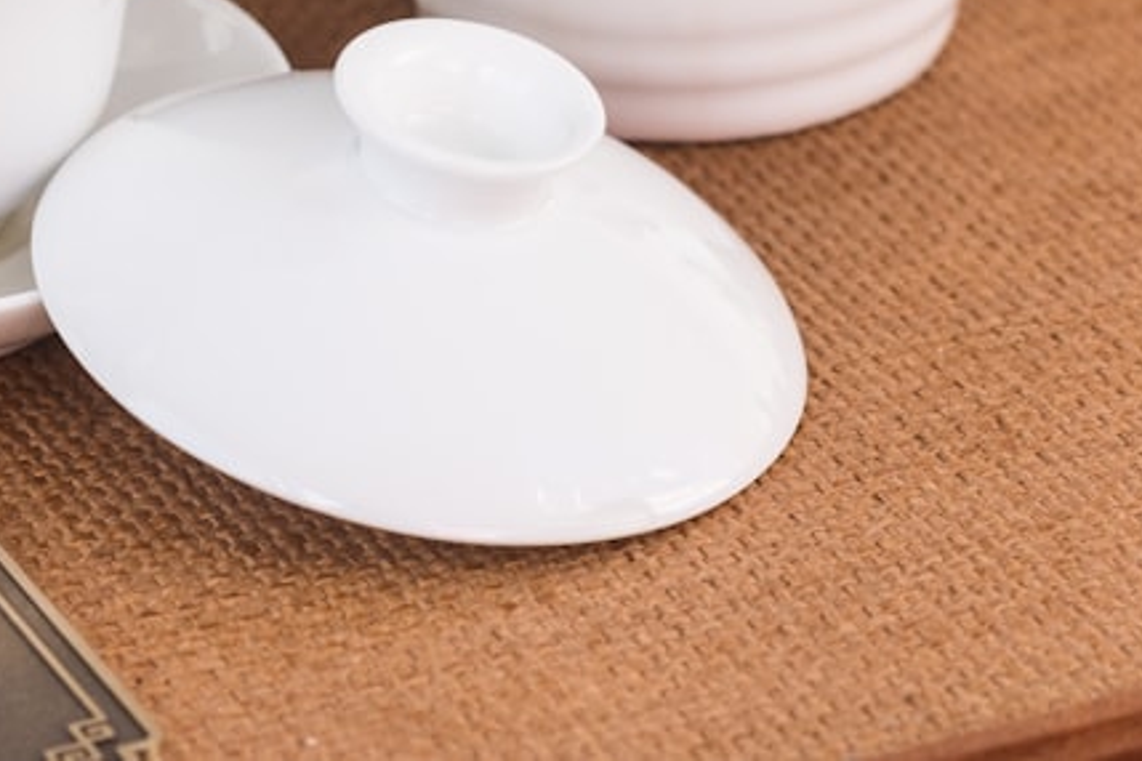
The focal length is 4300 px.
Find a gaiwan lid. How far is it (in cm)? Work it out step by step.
Pixel: (424, 296)
Endpoints: (41, 206), (807, 392)
Size in pixels = √((807 − 41)² + (392 − 206)²) = 788 px
True size ≈ 8.4 cm
Distance = focal length × true size ÷ size in pixels = 4300 × 8.4 ÷ 788 = 45.8 cm
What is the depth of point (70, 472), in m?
0.474
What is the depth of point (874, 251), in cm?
51.2
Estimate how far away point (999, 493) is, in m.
0.467
